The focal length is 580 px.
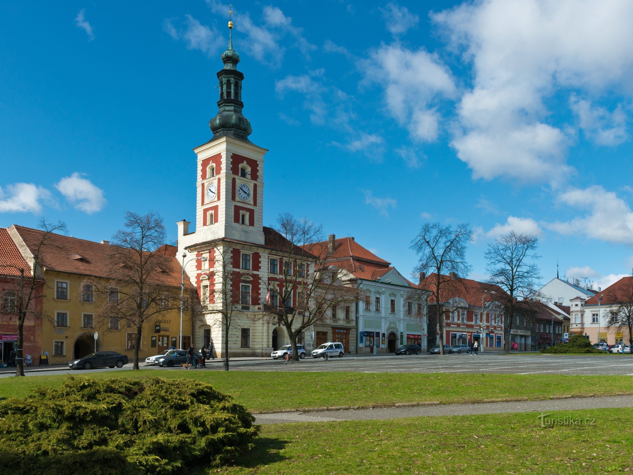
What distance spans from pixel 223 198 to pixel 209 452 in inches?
2049

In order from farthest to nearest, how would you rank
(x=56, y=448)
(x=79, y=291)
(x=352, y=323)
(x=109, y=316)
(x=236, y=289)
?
(x=352, y=323) > (x=236, y=289) > (x=79, y=291) > (x=109, y=316) > (x=56, y=448)

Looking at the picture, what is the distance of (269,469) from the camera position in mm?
8318

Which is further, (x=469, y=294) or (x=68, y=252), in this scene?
(x=469, y=294)

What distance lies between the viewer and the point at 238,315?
190 ft

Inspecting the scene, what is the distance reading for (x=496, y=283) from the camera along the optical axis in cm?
6197

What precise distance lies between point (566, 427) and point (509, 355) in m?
46.8

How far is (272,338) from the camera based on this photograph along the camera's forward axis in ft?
202

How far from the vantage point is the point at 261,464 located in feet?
28.5

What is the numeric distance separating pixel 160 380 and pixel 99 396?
1.17 m

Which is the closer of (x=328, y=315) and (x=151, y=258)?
(x=151, y=258)

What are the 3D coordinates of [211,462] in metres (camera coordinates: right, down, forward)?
(-1.56, 3.34, 8.54)

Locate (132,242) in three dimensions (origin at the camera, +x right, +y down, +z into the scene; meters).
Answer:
(-11.90, 0.32, 36.94)

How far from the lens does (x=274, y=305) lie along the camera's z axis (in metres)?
57.8

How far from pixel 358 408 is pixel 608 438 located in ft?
21.3

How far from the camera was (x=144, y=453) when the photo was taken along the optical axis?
309 inches

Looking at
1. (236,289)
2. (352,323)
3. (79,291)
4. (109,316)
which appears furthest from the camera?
(352,323)

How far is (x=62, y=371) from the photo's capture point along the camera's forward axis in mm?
35191

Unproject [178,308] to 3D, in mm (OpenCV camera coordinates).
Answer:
(-8938, 4603, 37111)

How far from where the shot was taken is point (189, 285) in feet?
198

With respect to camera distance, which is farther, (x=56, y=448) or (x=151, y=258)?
(x=151, y=258)

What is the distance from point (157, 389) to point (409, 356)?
53309 mm

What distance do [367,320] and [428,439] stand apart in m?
62.9
